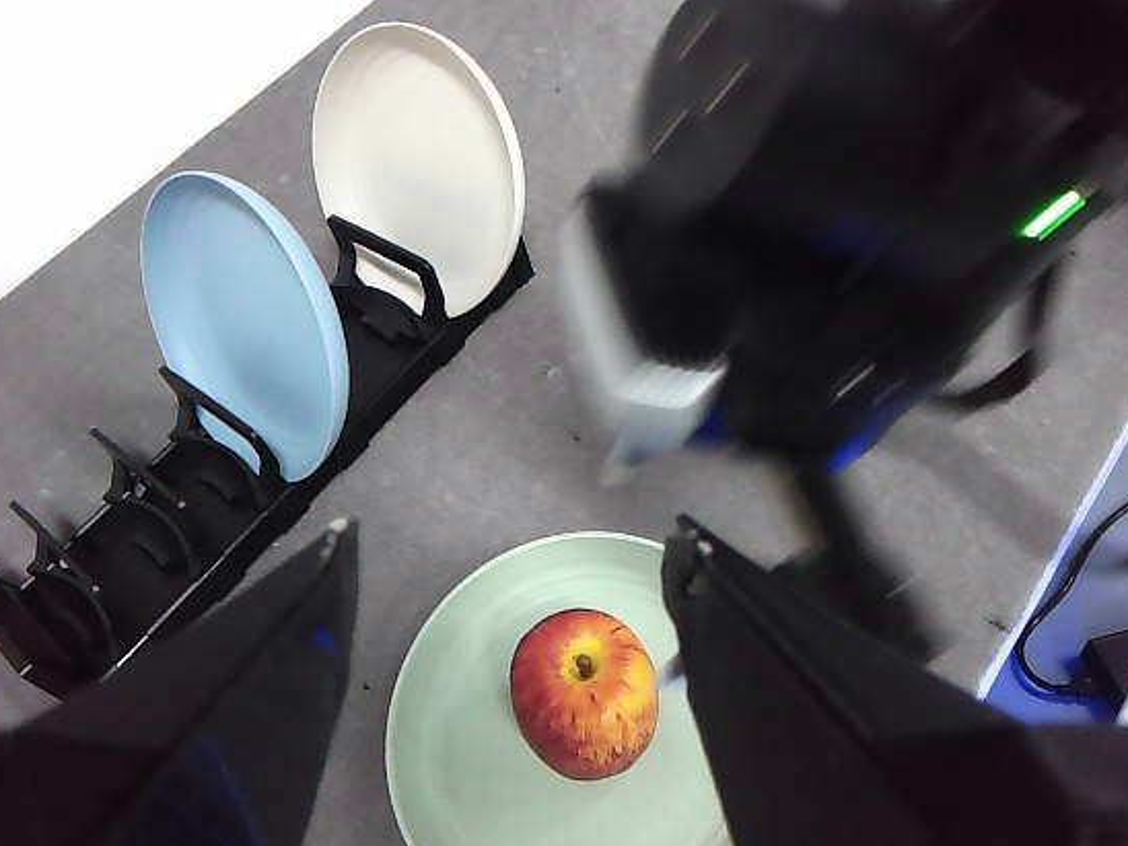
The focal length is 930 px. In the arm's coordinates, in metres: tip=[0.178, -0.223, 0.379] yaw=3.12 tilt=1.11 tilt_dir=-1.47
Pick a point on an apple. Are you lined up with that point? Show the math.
Apple: pixel (583, 670)
Where the gripper would land if it went straight down: below the picture
Gap right in the picture ≈ -0.037 m
Gap up in the picture ≈ 0.114 m
Picture right, in the arm's axes = (cos(yaw), sin(yaw)) = (cos(3.12), sin(3.12)) = (-1.000, 0.022)
Picture up, in the arm's axes = (-sin(yaw), cos(yaw)) = (-0.022, -1.000)
Move = gap right × picture right + gap up × picture up = -0.037 × (-1.000, 0.022) + 0.114 × (-0.022, -1.000) = (0.034, -0.115) m
Goal = tip + move = (0.178, -0.223) + (0.034, -0.115) = (0.212, -0.338) m
Distance to move = √(0.034² + (-0.115)²) = 0.120 m
Lined up (within 0.02 m)? 0.120 ≥ 0.02, so no
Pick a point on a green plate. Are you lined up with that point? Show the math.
Green plate: pixel (472, 791)
Where the gripper would land if it went straight down: below the picture
Gap right in the picture ≈ -0.109 m
Gap up in the picture ≈ 0.089 m
Picture right, in the arm's axes = (cos(yaw), sin(yaw)) = (cos(3.12), sin(3.12)) = (-1.000, 0.022)
Picture up, in the arm's axes = (-sin(yaw), cos(yaw)) = (-0.022, -1.000)
Move = gap right × picture right + gap up × picture up = -0.109 × (-1.000, 0.022) + 0.089 × (-0.022, -1.000) = (0.107, -0.091) m
Goal = tip + move = (0.178, -0.223) + (0.107, -0.091) = (0.285, -0.314) m
Distance to move = √(0.107² + (-0.091)²) = 0.140 m
Lined up (within 0.02 m)? 0.140 ≥ 0.02, so no
